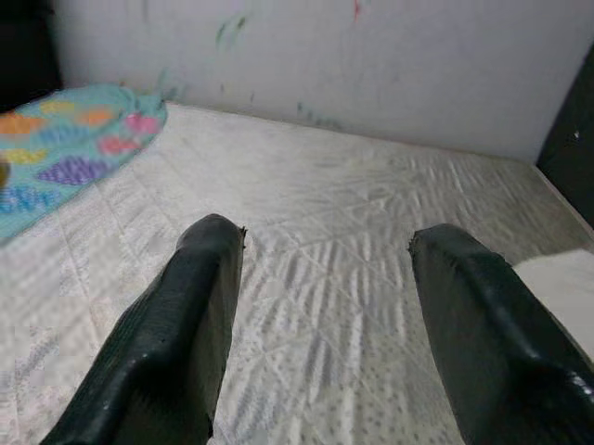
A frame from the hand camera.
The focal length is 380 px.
Q: Hey, which is nearer the camera, the spot at (466, 189) or the spot at (268, 418)?
A: Looking at the spot at (466, 189) and the spot at (268, 418), the camera sits closer to the spot at (268, 418).
Q: Hey, which is nearer the camera, the spot at (191, 164) or the spot at (15, 240)?
A: Looking at the spot at (191, 164) and the spot at (15, 240), the camera sits closer to the spot at (15, 240).
Q: Hey, which is nearer the camera, the spot at (552, 162) or the spot at (357, 386)?
A: Looking at the spot at (552, 162) and the spot at (357, 386), the camera sits closer to the spot at (357, 386).
Q: distance camera the spot at (158, 171)
A: The spot at (158, 171) has a depth from the camera of 0.991 metres.
